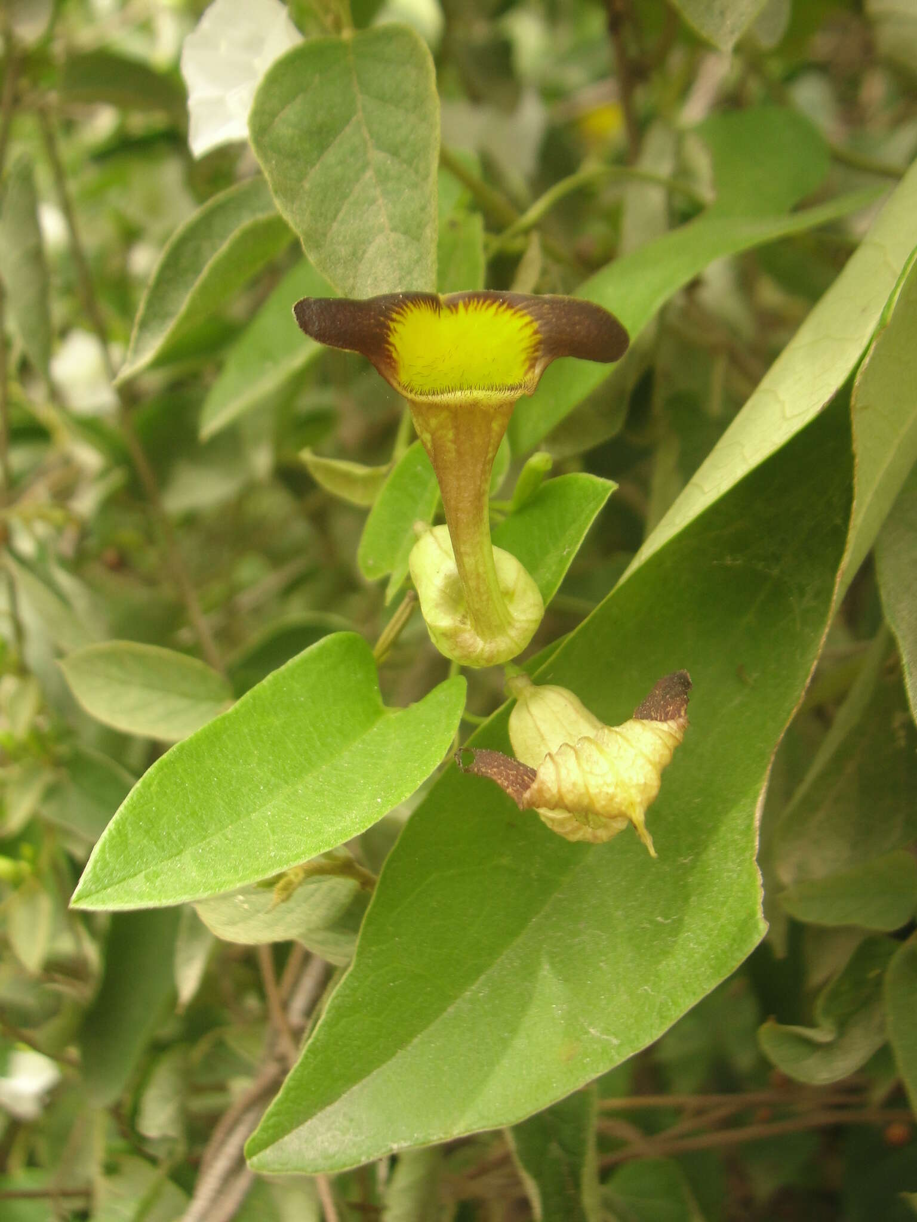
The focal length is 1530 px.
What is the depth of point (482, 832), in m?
0.128
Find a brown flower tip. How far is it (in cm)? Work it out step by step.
Location: (465, 340)
Opposite edges: (303, 330), (626, 345)
Span in the image = √((626 − 303)² + (345 − 330)²) = 323 px
Actual span ≈ 2.5 cm
Depth = focal length × actual span ÷ span in the image = 1530 × 2.5 ÷ 323 = 11.8 cm
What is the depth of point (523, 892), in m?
0.127
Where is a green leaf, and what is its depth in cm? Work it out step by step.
Location: (560, 912)
Opposite edges: (328, 1168), (848, 417)
Span in the image = √((848 − 328)² + (1168 − 417)²) = 913 px
Actual span ≈ 7.5 cm
Depth = focal length × actual span ÷ span in the image = 1530 × 7.5 ÷ 913 = 12.6 cm
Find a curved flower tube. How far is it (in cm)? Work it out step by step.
Location: (466, 434)
Opposite edges: (455, 295), (485, 665)
Span in the image = √((485 − 455)² + (665 − 295)²) = 371 px
Actual span ≈ 2.9 cm
Depth = focal length × actual span ÷ span in the image = 1530 × 2.9 ÷ 371 = 12.0 cm
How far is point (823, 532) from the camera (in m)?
0.133
